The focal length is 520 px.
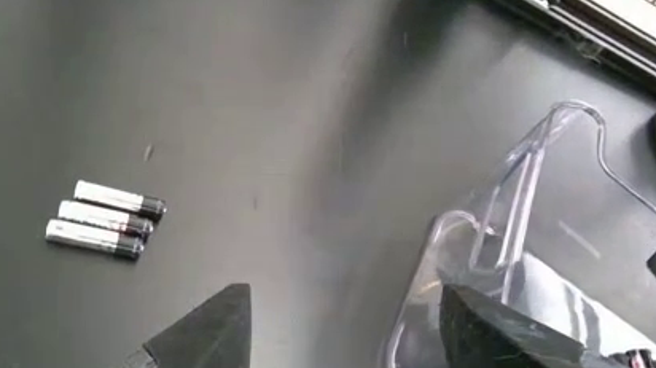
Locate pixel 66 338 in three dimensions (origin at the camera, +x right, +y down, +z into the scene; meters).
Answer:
(-0.118, 0.069, 0.219)

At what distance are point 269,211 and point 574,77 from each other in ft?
1.176

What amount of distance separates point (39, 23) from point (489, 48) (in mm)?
357

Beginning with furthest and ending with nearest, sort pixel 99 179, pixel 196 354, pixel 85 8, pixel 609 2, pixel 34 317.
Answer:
pixel 609 2 → pixel 85 8 → pixel 99 179 → pixel 34 317 → pixel 196 354

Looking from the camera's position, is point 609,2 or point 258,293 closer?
point 258,293

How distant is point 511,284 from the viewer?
1.110 ft

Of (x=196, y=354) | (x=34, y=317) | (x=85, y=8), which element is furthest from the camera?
(x=85, y=8)

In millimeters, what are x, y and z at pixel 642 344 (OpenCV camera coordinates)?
(222, 114, 369)

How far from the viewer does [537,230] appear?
0.385m

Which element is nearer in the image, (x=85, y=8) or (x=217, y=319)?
(x=217, y=319)

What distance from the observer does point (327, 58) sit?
0.376 metres

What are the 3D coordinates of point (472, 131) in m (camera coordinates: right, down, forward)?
(0.110, -0.040, 0.406)

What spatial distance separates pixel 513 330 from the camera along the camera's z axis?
0.258 ft

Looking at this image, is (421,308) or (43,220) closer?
(43,220)

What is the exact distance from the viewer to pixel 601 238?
1.356 ft

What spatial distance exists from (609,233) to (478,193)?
127 mm

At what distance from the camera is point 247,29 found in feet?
1.170

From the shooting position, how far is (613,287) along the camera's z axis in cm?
39.2

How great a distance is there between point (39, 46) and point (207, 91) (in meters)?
0.097

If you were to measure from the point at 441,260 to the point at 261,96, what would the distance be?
157 mm

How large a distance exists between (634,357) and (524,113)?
0.206m

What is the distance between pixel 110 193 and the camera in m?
0.253

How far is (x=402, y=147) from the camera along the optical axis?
36.5cm
